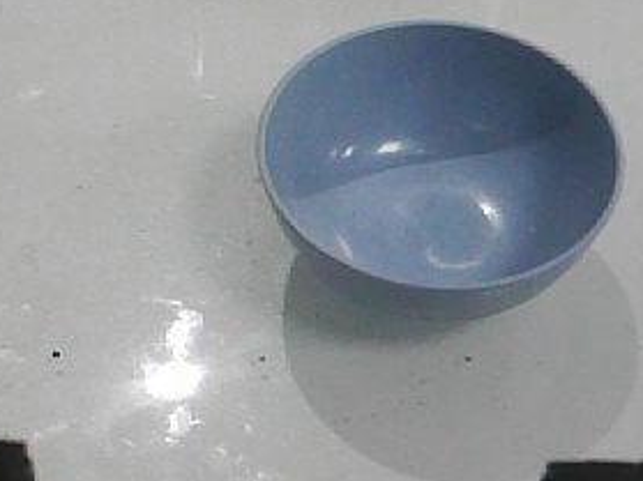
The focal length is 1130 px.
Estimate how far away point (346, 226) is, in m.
0.460
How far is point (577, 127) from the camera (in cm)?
43.9
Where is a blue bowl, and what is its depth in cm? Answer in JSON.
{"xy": [439, 157], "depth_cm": 47.9}
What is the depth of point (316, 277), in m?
0.451
